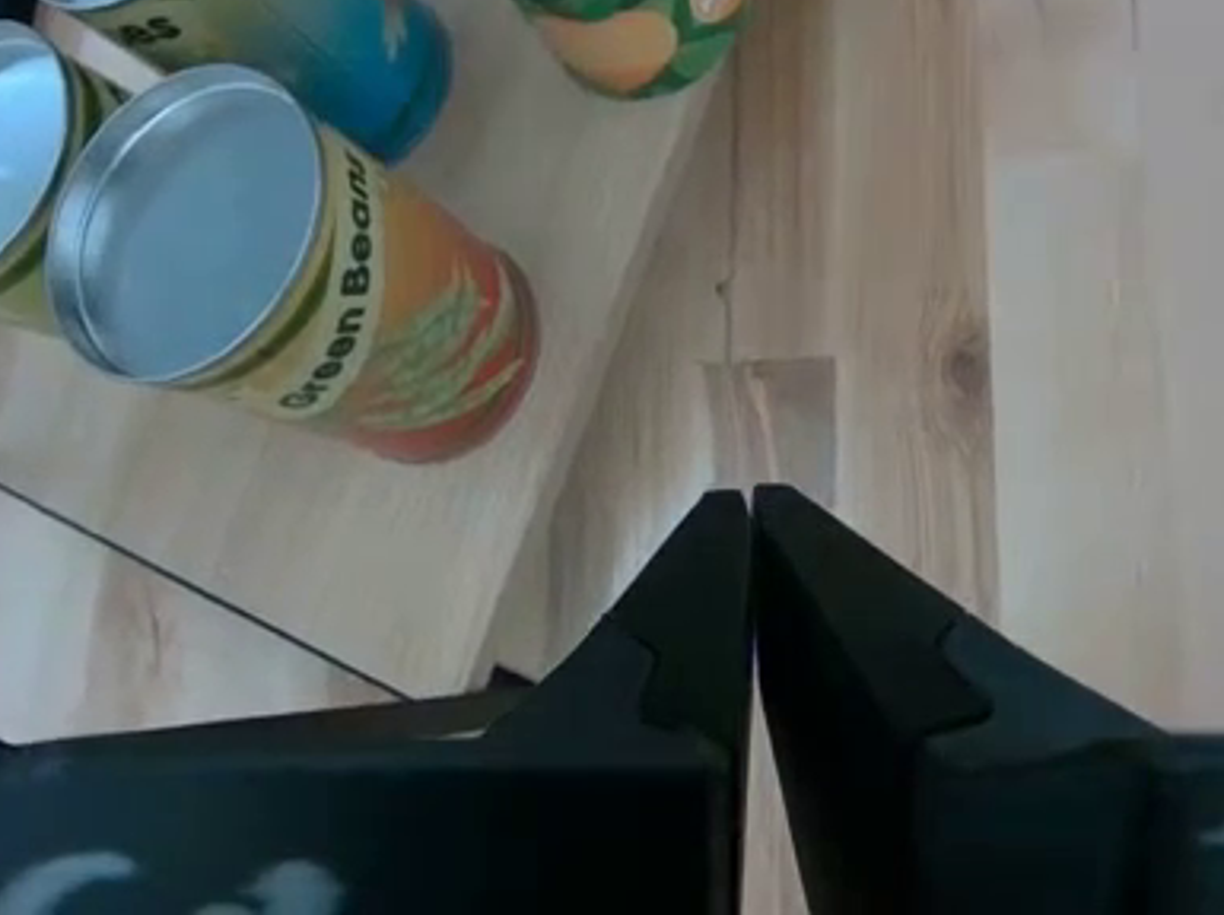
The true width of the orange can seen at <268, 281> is six centimetres.
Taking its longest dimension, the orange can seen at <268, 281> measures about eleven centimetres.
